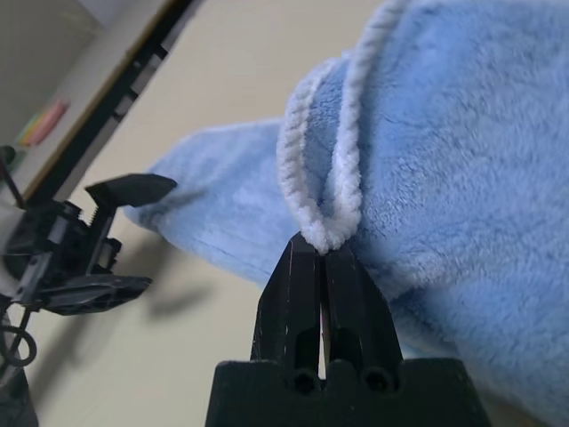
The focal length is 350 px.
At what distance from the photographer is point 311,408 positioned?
5.6 centimetres

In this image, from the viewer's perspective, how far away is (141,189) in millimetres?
301

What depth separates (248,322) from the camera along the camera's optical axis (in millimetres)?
219

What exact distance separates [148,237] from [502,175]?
1.072 ft

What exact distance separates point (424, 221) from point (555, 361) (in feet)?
0.174

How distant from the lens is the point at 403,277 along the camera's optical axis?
0.386 ft

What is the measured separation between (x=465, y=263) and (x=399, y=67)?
7.2cm

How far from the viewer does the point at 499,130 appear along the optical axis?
0.112 meters

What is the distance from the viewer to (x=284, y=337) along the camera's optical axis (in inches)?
3.08

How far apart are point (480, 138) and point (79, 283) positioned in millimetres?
252

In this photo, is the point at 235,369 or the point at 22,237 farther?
the point at 22,237

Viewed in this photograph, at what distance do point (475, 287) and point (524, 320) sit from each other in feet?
0.051

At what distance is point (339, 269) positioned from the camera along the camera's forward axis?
0.100m

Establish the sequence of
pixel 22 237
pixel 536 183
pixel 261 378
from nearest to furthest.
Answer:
1. pixel 261 378
2. pixel 536 183
3. pixel 22 237

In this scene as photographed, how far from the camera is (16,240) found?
0.247 metres

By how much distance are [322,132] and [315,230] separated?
43 mm

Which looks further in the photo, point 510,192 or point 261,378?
point 510,192

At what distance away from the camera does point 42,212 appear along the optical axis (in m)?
0.266

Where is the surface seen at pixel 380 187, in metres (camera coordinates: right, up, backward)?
(0.035, 0.009, -0.121)

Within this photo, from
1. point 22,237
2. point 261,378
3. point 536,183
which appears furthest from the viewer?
point 22,237

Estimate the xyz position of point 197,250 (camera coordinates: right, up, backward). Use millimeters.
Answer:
(-67, -30, -282)

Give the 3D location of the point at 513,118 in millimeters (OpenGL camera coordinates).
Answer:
(74, 30, -110)
